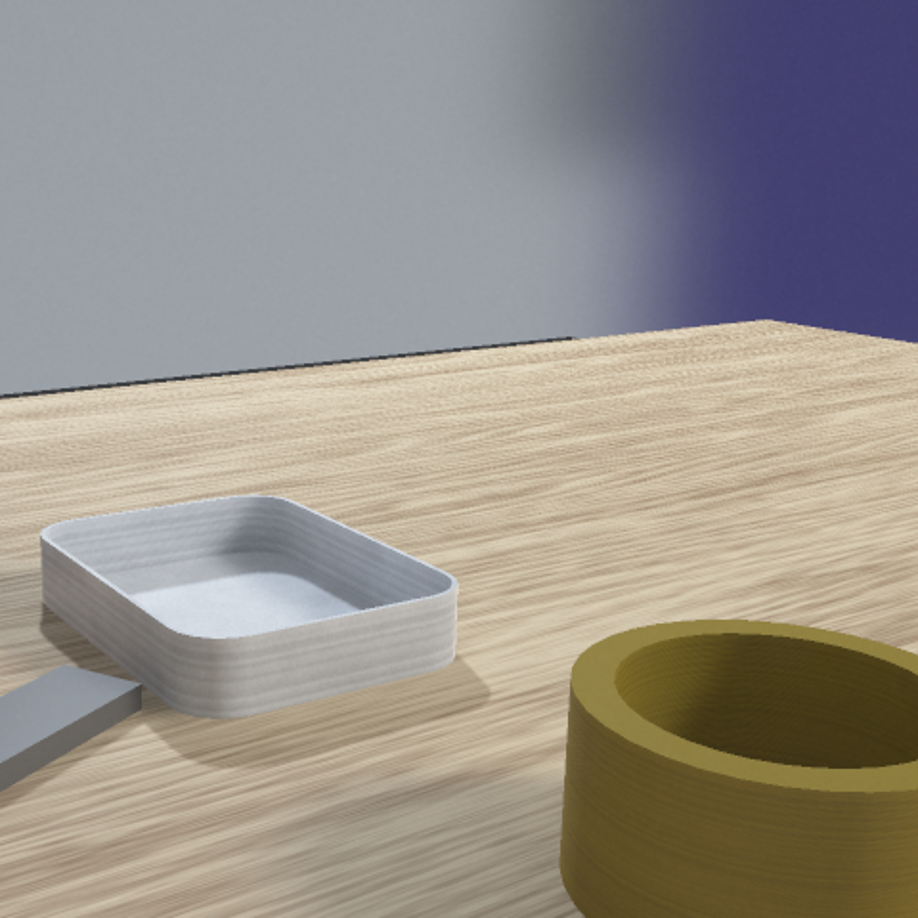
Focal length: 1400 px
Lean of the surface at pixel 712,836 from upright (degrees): 0°
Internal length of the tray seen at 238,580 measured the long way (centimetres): 14 centimeters
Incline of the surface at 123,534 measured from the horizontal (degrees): 90°
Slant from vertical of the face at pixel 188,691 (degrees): 0°
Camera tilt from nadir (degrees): 76°
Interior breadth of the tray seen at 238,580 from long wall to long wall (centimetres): 10 centimeters
